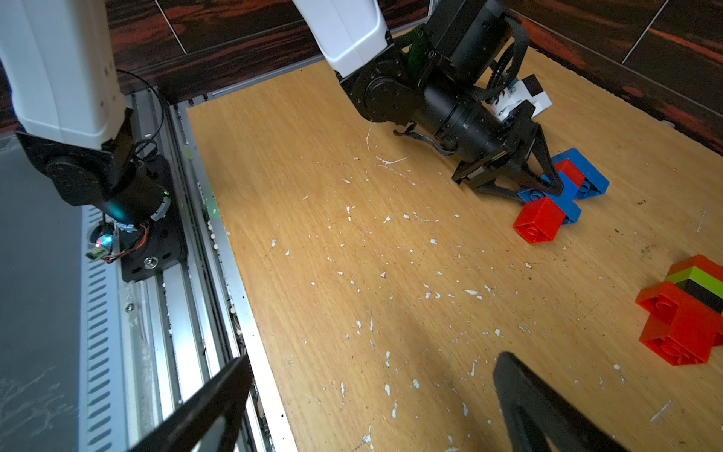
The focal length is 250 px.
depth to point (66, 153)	24.1 cm
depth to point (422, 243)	33.1 cm
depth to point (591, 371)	25.5 cm
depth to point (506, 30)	23.3 cm
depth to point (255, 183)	39.4 cm
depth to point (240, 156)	42.4 cm
